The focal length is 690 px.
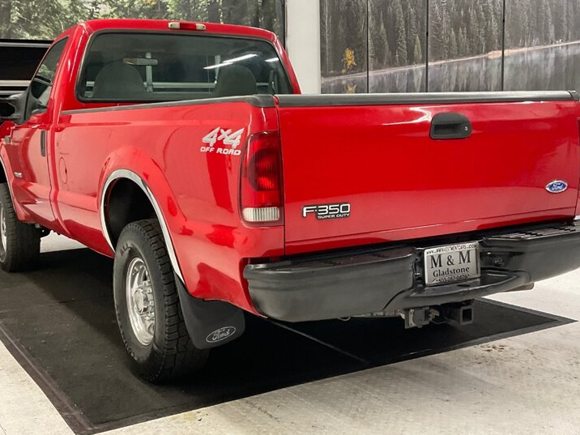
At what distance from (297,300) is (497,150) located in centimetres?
107

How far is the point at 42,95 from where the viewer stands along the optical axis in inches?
172

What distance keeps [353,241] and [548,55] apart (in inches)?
218

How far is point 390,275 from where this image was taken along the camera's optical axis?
2464 millimetres

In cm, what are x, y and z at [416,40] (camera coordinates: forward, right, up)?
(904, 166, 232)

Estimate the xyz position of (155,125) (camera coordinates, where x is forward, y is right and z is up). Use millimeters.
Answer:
(2838, -548, 378)

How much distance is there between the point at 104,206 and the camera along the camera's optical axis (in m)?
3.37

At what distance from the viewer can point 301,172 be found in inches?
91.7

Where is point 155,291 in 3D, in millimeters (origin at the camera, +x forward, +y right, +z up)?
(2881, -555, -305)

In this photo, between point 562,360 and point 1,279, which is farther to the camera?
point 1,279

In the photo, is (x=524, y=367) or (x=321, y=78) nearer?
(x=524, y=367)

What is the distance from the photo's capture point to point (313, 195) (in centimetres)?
235

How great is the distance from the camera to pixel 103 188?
330cm

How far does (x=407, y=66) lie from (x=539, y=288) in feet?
16.8

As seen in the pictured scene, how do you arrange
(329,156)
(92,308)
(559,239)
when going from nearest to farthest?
(329,156), (559,239), (92,308)

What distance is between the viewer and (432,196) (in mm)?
2630

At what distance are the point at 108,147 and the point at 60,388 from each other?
3.64ft

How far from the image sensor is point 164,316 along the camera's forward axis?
9.39 ft

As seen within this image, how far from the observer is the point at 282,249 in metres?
2.33

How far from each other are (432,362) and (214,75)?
2.27m

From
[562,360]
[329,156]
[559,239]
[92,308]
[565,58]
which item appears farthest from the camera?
[565,58]

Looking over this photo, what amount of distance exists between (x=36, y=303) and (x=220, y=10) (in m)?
7.18

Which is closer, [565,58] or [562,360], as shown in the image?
[562,360]
